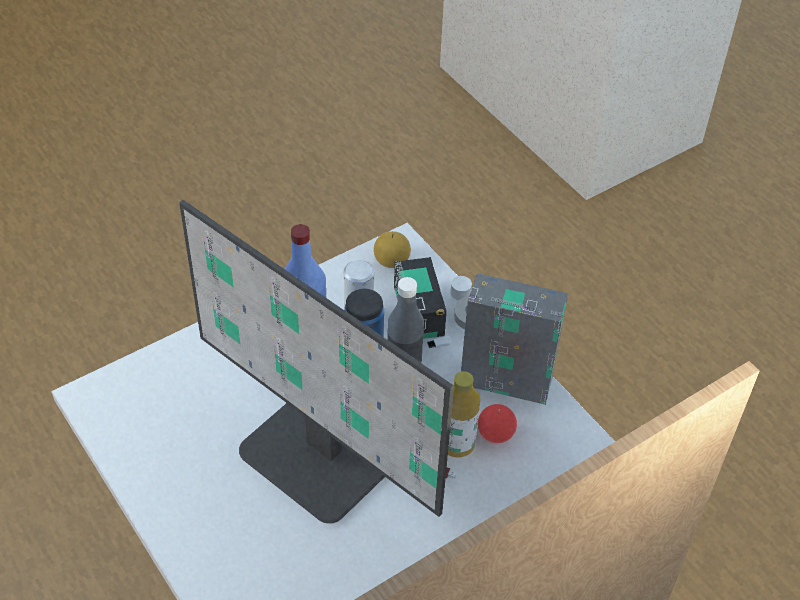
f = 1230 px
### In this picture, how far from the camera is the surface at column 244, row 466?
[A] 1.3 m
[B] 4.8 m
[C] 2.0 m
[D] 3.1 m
C

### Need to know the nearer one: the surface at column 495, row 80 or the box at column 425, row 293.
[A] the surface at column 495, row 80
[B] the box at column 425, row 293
B

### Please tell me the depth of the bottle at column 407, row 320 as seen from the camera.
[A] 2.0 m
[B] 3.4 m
A

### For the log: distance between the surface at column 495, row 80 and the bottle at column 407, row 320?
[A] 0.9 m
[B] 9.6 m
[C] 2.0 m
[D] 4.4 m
C

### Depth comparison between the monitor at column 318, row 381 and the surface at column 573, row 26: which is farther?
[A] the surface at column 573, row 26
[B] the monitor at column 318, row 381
A

